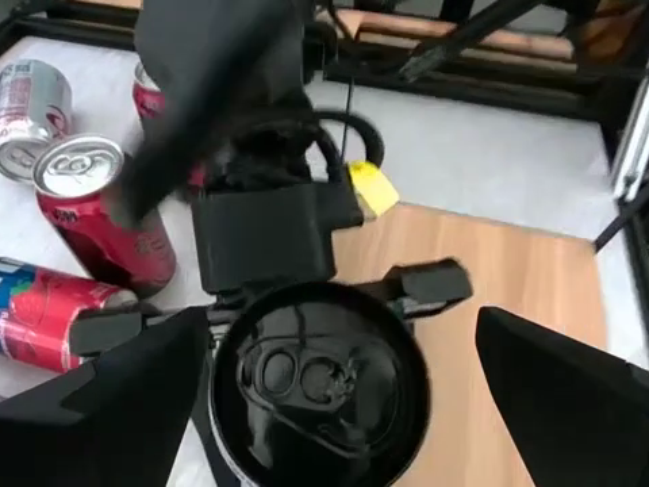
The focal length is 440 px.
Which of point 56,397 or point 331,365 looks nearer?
point 56,397

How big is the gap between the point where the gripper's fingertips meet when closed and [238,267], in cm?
4.9

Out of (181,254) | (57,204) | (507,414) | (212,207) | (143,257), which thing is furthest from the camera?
(181,254)

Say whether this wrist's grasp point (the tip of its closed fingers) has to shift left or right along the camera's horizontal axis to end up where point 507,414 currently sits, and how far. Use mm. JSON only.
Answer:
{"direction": "right", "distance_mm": 35}

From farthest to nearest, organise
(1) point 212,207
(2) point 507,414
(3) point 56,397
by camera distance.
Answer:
1. (1) point 212,207
2. (2) point 507,414
3. (3) point 56,397

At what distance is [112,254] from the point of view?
278 mm

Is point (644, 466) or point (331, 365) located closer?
point (644, 466)

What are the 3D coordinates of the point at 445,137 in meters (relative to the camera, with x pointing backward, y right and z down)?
(-0.470, 0.127, -0.112)

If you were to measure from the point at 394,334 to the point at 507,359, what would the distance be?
0.03m

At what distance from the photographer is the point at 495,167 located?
0.45 m

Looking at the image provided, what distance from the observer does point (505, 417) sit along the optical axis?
0.10m

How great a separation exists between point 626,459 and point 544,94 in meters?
0.52

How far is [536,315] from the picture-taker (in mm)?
298

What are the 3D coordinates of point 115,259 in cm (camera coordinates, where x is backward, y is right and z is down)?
(-28.2, -13.9, 1.0)

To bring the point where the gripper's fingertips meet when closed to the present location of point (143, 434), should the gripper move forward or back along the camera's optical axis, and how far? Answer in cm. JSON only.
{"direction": "back", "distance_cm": 3.8}

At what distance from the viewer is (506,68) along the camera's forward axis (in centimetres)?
53.1

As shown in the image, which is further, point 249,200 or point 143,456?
point 249,200

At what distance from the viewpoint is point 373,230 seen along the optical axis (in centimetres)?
33.5

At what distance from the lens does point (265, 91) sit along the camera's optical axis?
0.16 metres

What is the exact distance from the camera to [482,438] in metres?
0.25

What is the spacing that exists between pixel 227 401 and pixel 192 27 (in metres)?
0.12

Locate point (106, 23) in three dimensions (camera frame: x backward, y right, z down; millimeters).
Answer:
(-565, -292, -293)

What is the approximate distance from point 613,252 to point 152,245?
38.0 centimetres

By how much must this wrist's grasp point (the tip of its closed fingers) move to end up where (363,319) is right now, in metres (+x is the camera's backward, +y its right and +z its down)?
(-0.009, 0.007, 0.000)

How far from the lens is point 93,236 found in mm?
260

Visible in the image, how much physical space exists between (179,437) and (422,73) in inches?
19.21

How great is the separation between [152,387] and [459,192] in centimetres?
39.1
